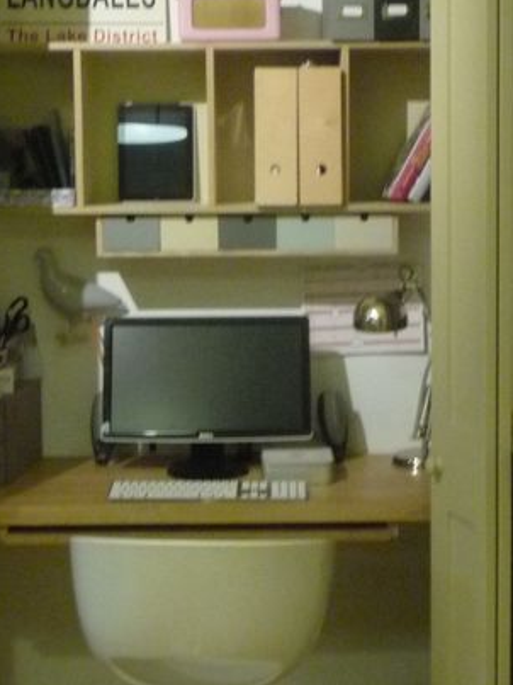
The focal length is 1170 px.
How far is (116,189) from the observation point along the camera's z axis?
9.36ft

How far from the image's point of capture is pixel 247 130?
9.24 ft

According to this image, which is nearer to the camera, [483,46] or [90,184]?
[483,46]

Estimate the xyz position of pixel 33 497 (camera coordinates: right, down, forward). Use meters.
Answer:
(-0.49, 0.34, 2.62)

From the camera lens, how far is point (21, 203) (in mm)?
2652

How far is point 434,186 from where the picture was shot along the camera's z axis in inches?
95.3

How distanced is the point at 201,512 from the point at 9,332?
0.69 metres

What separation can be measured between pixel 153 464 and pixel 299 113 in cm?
91

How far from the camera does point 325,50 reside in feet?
8.64

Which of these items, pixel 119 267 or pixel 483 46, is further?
pixel 119 267

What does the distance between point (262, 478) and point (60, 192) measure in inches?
31.4

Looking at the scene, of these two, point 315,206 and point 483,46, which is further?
point 315,206

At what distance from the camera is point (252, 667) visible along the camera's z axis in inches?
96.2

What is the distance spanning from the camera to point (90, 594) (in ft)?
7.65

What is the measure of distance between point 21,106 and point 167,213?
51 centimetres

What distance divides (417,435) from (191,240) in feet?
2.42

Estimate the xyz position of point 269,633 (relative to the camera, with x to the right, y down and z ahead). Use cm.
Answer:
(3, 56, 230)

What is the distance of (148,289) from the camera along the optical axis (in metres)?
2.92

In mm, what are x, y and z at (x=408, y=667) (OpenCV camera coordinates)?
(389, 825, 3025)

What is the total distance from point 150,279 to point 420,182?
28.7 inches

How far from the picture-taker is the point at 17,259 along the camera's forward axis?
2.91 m
